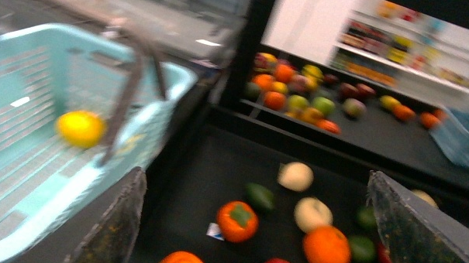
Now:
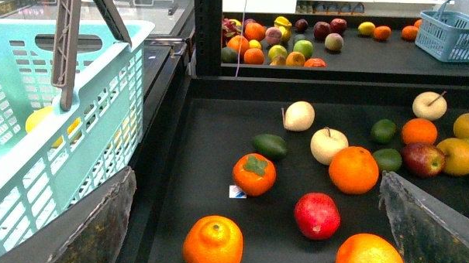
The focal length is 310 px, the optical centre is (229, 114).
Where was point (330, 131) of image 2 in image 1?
[317, 203]
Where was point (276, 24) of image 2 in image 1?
[306, 72]
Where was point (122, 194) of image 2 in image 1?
on the gripper
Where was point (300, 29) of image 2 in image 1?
[327, 82]
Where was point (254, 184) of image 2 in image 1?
[233, 232]
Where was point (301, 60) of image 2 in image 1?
[317, 118]
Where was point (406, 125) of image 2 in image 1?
hidden
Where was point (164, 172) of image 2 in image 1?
[159, 193]
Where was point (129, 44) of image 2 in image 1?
[167, 101]
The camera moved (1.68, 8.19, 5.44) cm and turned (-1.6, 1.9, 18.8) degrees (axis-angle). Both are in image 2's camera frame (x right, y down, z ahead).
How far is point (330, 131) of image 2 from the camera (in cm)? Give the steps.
In image 1: (317, 203)
Lens distortion: small
Corrected for the turn = (317, 203) rotated by (1.6, -1.9, -18.8) degrees = (328, 162)
Shift in y = 162 - 131 = 31 px
Pixels from centre = 162 - 114 = 48 px
Depth = (focal length × move down - pixels from centre × move ahead) / shift = (310 × 8.19 - 48 × 5.44) / 31 = (2538.9 - 261.12) / 31 = 2277.78 / 31 = 73.5 cm
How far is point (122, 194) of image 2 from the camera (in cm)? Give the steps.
In image 1: it moves with the camera, so can't triangulate
Depth by eye ≈ 8.9 cm
